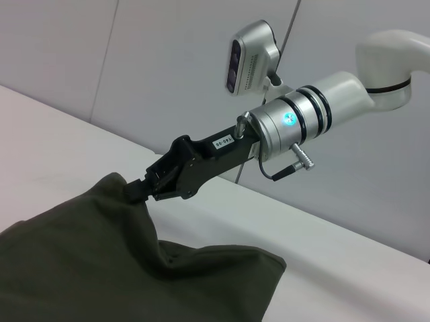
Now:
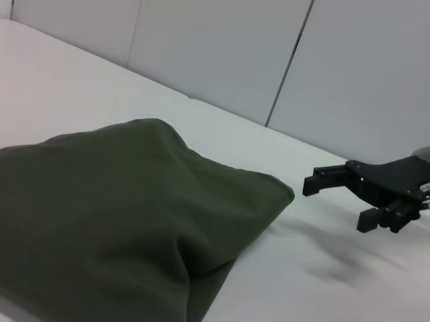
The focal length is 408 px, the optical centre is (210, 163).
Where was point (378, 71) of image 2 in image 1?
[346, 130]
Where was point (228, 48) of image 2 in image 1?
[195, 104]
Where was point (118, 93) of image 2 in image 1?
[80, 154]
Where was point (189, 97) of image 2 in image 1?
[156, 153]
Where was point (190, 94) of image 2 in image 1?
[157, 150]
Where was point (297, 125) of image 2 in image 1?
[268, 182]
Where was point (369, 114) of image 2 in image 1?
[339, 172]
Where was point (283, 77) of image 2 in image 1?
hidden
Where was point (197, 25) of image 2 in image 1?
[164, 81]
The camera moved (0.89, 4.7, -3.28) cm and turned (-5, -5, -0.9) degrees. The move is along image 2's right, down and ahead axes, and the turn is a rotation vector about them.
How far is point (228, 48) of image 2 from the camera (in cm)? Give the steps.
In image 1: (195, 104)
Lens distortion: small
Corrected for the turn = (195, 104) rotated by (5, 5, 0.9) degrees = (232, 67)
Shift in y = 67 − 48 = 19 px
Pixels from centre = 67 − 163 = -96 px
Depth = (focal length × move down − pixels from centre × move ahead) ÷ shift = (408 × 4.7 − (-96) × (-3.28)) ÷ 19 = (1917.6 − 314.88) ÷ 19 = 1602.72 ÷ 19 = 84.4 cm
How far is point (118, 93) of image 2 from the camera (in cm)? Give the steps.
In image 1: (80, 154)
Lens distortion: small
Corrected for the turn = (80, 154) rotated by (5, 5, 0.9) degrees = (118, 117)
Shift in y = 117 − 93 = 24 px
Pixels from centre = 117 − 163 = -46 px
Depth = (focal length × move down − pixels from centre × move ahead) ÷ shift = (408 × 4.7 − (-46) × (-3.28)) ÷ 24 = (1917.6 − 150.88) ÷ 24 = 1766.72 ÷ 24 = 73.6 cm
